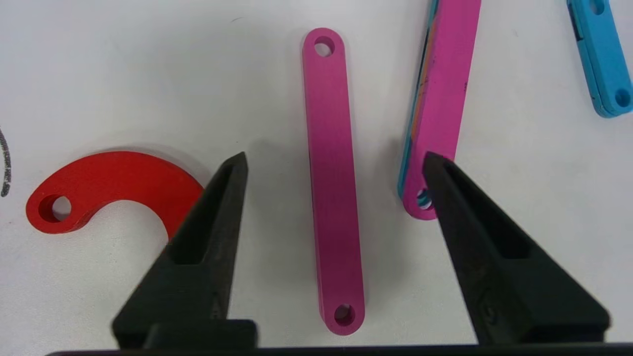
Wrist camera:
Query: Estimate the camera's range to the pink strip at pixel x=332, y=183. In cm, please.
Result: 13.2 cm
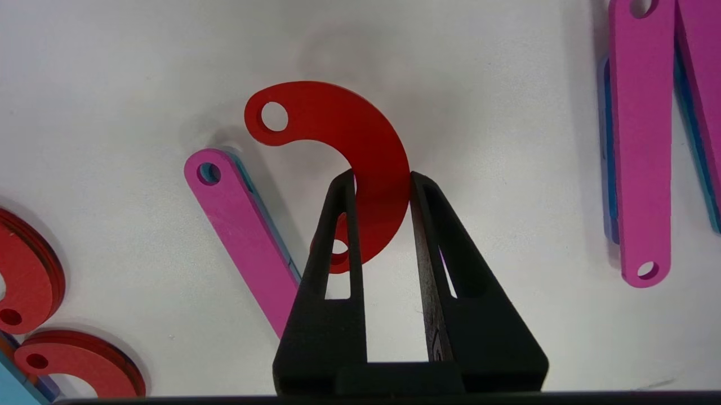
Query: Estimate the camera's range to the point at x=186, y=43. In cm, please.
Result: 13.6 cm
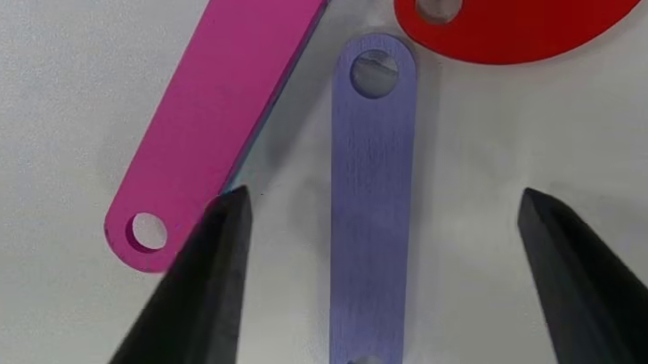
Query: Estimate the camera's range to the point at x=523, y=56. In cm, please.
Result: 11.8 cm
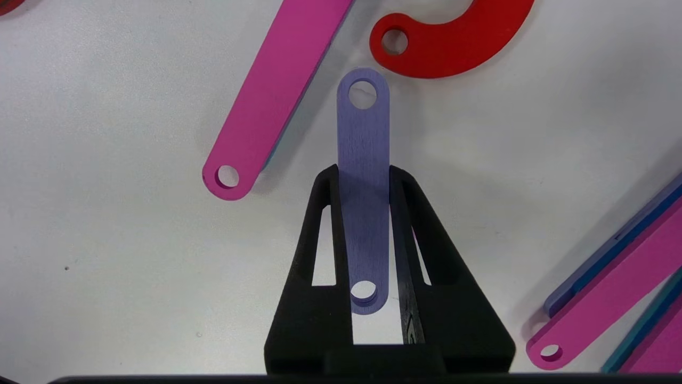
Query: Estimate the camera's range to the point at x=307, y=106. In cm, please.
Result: 13.6 cm
